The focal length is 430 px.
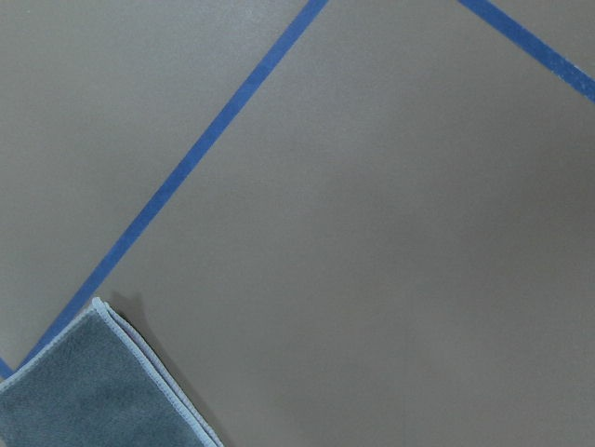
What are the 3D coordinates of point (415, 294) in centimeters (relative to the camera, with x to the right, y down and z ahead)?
(7.1, 4.4, 25.9)

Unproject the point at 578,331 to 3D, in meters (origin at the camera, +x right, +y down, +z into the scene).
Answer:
(0.159, 0.062, 0.241)

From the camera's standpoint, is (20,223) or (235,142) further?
(20,223)

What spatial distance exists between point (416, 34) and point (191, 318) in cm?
23.0

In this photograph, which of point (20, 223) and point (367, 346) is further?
point (20, 223)

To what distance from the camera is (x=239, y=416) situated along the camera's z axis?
0.280m

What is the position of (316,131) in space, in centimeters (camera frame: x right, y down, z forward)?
(1.2, -5.7, 27.2)

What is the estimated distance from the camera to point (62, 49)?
0.309 meters

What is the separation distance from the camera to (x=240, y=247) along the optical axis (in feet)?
0.921

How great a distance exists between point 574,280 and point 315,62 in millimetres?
200

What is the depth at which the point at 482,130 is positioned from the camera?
0.252 metres

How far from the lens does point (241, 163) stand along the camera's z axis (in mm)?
281

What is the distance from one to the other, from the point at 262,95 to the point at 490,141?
143 millimetres

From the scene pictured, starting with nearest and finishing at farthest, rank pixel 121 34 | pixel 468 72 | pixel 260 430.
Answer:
pixel 468 72 → pixel 260 430 → pixel 121 34

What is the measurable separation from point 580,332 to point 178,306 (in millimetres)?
245

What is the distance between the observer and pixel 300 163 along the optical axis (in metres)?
0.273

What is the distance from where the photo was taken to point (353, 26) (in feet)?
0.878

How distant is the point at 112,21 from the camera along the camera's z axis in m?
0.301

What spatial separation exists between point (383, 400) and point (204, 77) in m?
0.237

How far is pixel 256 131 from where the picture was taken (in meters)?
0.279

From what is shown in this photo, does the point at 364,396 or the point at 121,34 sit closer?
the point at 364,396

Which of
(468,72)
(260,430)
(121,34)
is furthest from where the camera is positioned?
(121,34)

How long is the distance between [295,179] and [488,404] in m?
0.177
